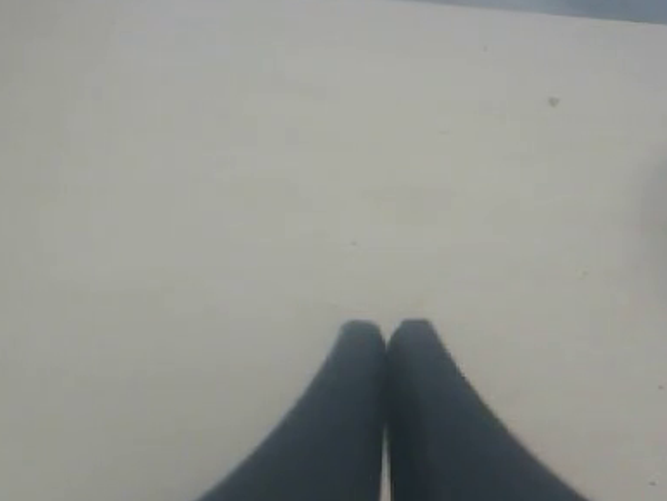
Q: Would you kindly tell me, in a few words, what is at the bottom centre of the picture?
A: Two dark gripper fingers
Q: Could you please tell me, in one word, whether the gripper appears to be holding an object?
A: No
Q: Find the depth of the table @ (189, 142).
A: 478 millimetres from the camera.
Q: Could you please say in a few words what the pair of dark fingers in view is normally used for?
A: Gripping and picking up objects
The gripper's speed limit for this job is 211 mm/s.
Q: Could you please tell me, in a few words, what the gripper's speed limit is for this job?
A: 211 mm/s
